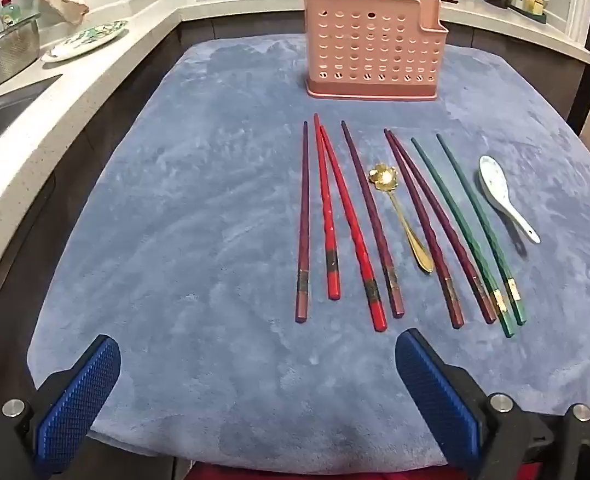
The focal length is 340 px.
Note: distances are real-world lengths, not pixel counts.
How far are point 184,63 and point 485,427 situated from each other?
2.031 feet

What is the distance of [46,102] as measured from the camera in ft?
1.136

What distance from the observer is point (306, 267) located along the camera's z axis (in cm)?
25.6

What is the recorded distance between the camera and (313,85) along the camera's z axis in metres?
0.409

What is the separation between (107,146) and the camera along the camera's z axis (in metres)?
0.451

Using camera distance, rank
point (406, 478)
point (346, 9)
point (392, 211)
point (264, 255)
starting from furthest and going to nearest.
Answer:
point (346, 9) > point (392, 211) > point (264, 255) > point (406, 478)

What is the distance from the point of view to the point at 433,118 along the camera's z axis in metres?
0.390

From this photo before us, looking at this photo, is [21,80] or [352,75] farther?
[21,80]

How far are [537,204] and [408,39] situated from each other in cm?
24.5

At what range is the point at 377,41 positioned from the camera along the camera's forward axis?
350 millimetres

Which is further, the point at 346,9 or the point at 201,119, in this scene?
the point at 201,119

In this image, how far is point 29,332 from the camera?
0.842 ft

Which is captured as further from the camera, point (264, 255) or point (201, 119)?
point (201, 119)

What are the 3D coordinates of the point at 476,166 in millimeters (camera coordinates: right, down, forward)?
(206, -80, 332)

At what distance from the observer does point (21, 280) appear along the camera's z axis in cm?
25.3

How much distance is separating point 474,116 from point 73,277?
51.5cm

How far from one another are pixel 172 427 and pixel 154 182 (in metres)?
0.239

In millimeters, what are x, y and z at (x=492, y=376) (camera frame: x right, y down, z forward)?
(144, 96, 197)

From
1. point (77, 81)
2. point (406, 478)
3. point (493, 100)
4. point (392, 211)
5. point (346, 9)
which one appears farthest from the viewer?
point (493, 100)

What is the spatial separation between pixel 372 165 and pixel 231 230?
15.7 cm

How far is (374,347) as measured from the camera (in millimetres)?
219

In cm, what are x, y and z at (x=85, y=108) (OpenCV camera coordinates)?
(-27.3, -17.6, 35.8)

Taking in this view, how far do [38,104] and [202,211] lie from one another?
32.9 centimetres
